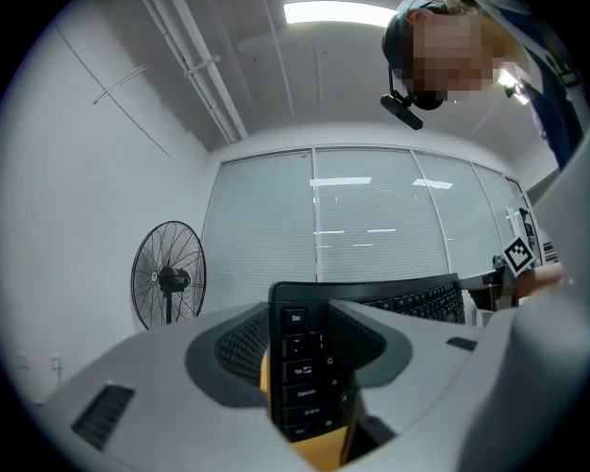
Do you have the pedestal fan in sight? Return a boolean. True
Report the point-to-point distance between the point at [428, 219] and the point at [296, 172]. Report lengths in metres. 1.234 m.
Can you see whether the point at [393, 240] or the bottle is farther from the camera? I don't see the bottle anywhere in the frame.
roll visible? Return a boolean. False
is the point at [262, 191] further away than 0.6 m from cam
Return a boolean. True
